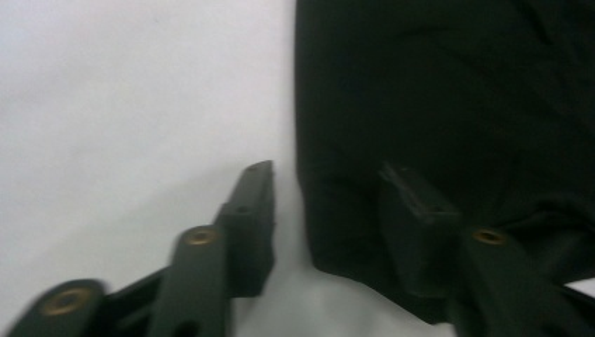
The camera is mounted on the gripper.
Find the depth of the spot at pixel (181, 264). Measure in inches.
2.4 in.

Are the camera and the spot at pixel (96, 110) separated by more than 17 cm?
No

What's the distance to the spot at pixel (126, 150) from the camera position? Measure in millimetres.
The camera is 105 mm from the spot at pixel (126, 150).

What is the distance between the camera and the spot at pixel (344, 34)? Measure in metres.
It's about 0.128 m away.

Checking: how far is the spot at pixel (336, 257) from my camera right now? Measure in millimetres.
Looks like 92 mm.

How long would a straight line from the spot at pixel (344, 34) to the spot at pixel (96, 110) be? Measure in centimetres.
~10.0 cm

